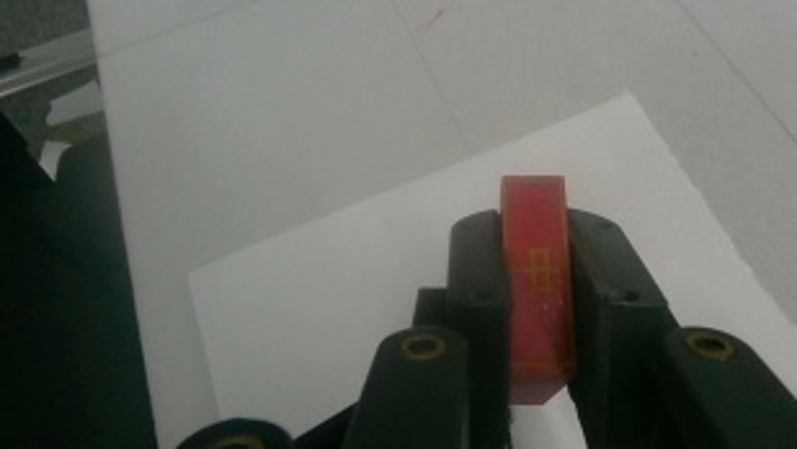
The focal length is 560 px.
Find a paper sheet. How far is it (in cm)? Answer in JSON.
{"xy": [303, 298], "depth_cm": 15.8}
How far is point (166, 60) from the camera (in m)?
0.199
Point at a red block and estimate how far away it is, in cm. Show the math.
Location: (532, 194)
Opposite edges: (532, 177), (544, 402)
Size in pixels = √((544 - 532)² + (402 - 177)²) = 225 px
Real size ≈ 4.0 cm
Depth = focal length · real size / size in pixels = 560 · 4.0 / 225 = 10.0 cm
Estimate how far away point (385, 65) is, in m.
0.192
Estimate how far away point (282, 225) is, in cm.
16.9
